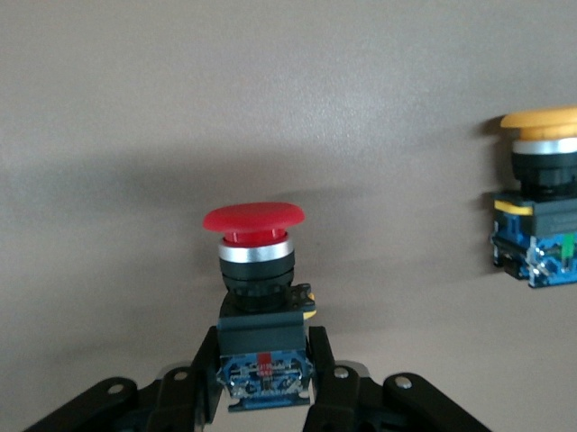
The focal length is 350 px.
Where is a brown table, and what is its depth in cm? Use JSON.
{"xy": [270, 107], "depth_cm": 15.9}
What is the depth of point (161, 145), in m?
0.16
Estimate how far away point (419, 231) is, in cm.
17.4
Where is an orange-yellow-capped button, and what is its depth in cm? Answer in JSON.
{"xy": [539, 202], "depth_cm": 14.5}
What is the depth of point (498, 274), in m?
0.18
